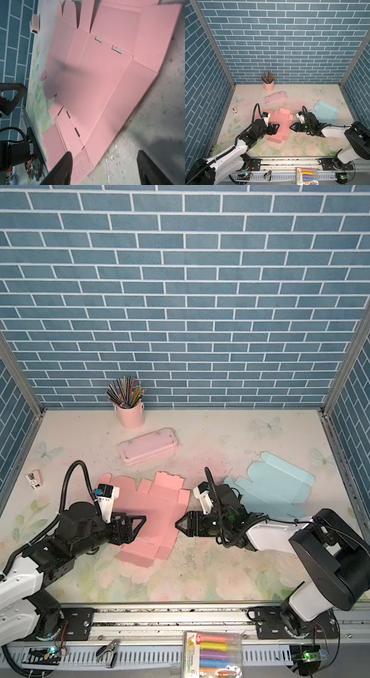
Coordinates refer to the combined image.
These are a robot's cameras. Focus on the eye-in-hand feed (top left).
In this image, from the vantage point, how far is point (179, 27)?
3.37 inches

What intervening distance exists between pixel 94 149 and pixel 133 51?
13.3 cm

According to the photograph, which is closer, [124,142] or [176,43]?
[176,43]

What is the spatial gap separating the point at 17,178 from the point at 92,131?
0.750 metres

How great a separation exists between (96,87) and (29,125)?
452 millimetres

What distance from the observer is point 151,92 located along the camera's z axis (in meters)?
0.099

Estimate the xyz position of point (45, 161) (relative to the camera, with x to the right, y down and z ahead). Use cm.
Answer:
(-13.6, 18.8, 31.4)

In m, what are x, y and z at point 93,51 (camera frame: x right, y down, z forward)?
(0.002, -0.062, 0.172)

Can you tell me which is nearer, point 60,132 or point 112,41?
point 112,41

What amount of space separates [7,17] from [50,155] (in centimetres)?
58.7

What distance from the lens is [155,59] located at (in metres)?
0.092

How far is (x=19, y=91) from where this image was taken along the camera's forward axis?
0.615ft

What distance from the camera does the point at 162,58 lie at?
8.7cm

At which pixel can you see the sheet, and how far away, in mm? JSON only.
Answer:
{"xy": [97, 80], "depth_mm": 158}

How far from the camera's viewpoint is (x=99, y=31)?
0.539 feet

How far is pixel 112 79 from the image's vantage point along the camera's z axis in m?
0.135

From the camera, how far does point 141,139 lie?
0.103m

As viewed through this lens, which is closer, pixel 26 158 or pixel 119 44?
pixel 119 44
